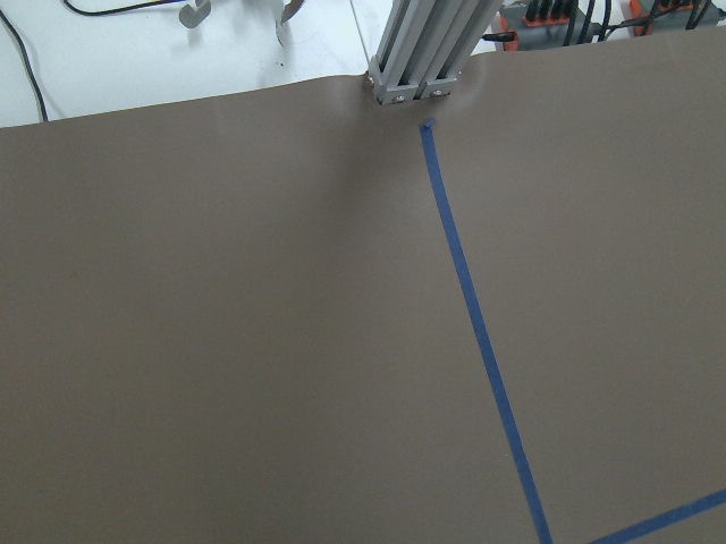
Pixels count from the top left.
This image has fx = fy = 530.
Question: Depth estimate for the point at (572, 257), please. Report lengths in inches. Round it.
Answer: Looks like 17 in.

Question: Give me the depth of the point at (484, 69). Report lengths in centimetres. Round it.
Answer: Estimated at 45 cm.

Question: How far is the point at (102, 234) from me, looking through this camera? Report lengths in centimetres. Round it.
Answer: About 37 cm from the camera.

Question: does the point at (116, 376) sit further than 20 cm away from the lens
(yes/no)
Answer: yes

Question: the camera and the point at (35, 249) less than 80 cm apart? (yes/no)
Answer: yes

